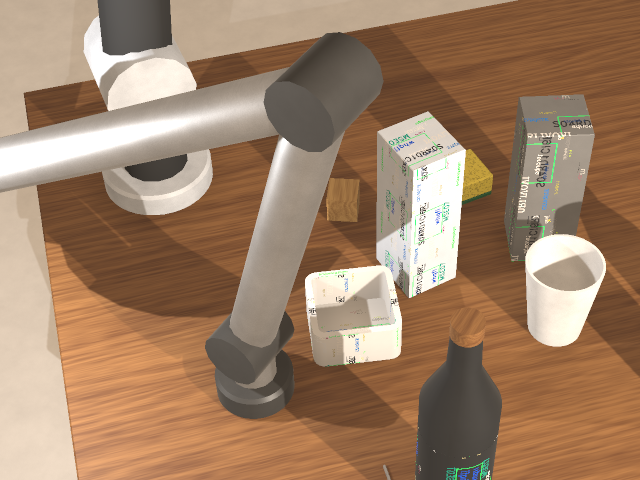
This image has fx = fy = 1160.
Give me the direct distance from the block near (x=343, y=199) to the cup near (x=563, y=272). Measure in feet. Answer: 1.0 feet
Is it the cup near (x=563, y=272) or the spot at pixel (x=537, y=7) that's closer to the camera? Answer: The cup near (x=563, y=272)
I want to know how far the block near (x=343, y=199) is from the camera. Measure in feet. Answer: 4.8 feet
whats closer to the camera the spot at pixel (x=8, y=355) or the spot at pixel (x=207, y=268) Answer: The spot at pixel (x=207, y=268)
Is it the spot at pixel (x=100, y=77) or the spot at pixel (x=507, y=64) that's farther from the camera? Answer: The spot at pixel (x=507, y=64)
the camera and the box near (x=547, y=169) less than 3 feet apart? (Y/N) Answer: N
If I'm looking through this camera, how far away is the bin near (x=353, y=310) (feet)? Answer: 4.5 feet
